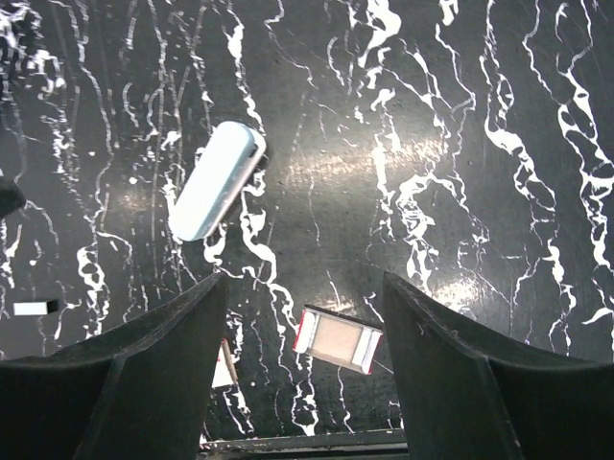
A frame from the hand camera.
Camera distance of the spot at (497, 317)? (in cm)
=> The depth is 31.0 centimetres.
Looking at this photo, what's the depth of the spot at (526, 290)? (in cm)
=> Approximately 30.6 centimetres.
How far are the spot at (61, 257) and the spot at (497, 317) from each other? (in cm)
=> roughly 40.4 centimetres
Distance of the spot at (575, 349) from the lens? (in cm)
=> 30.3 centimetres, roughly.
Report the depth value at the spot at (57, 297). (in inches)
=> Maybe 14.5 inches.
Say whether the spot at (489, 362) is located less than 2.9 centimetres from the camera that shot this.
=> No.
